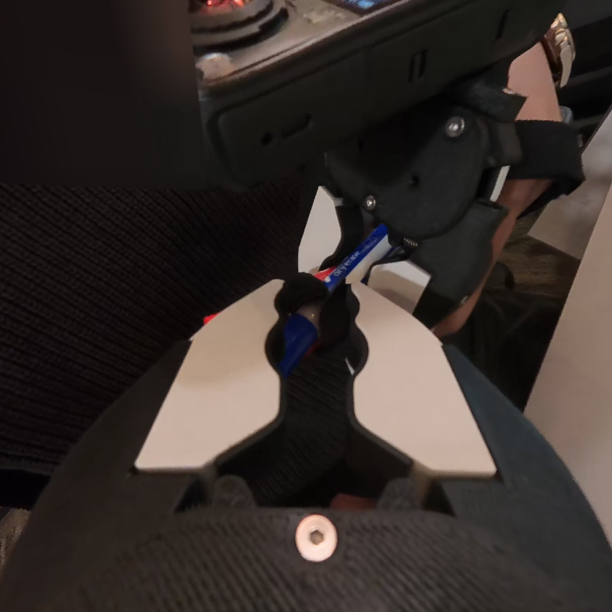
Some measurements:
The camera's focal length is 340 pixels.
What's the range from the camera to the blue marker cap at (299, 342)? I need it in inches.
5.2 inches

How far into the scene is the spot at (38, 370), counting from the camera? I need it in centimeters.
16.8 centimeters

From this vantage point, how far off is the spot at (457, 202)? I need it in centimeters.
11.1 centimeters

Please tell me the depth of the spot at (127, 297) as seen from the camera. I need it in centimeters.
19.1 centimeters

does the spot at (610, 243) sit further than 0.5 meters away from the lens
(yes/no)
no

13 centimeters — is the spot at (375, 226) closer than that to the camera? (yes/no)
no

